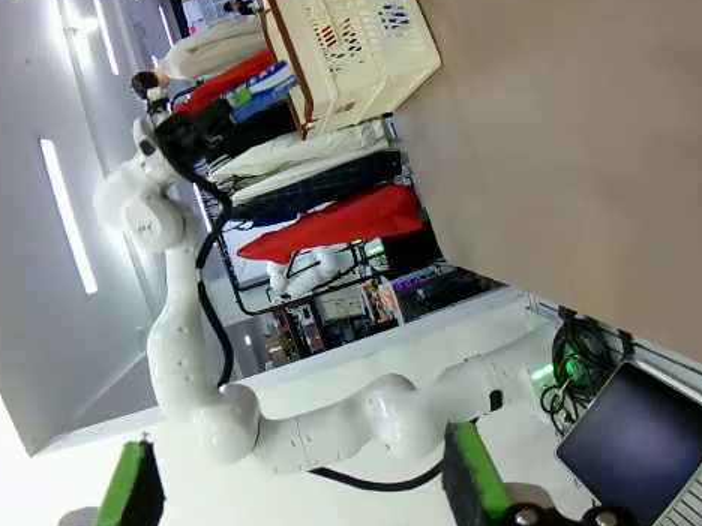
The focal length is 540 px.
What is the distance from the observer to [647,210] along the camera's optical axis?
0.40 meters

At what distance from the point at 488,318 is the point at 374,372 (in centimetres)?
51.4

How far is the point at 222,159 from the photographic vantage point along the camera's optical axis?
2.04 meters

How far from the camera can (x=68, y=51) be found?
4068mm

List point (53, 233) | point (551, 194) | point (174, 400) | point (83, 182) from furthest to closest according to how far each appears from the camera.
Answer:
point (83, 182) → point (53, 233) → point (174, 400) → point (551, 194)

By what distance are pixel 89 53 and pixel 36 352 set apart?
3.49 meters

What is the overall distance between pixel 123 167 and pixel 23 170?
8.260ft

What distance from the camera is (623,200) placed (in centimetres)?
43.4

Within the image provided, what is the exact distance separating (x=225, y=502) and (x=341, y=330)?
2.74m

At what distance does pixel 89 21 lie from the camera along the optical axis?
477.9 cm

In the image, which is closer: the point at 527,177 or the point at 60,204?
the point at 527,177

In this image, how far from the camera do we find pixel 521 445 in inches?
67.52

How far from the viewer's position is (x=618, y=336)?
768 mm

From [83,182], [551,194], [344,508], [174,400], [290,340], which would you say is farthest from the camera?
[290,340]

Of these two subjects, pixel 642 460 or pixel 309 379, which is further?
pixel 309 379

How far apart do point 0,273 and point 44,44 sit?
233.1cm

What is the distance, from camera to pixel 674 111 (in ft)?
1.07

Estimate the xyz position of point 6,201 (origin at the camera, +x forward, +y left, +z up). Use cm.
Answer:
(250.4, 187.2, 35.1)

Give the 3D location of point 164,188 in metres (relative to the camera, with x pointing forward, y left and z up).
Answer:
(0.900, 0.327, 0.134)

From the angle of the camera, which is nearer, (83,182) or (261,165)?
(261,165)

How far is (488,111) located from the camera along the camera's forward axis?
65.4 cm

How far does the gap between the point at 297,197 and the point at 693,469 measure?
1783 millimetres

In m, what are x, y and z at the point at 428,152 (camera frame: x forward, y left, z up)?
(0.996, -0.147, 0.210)
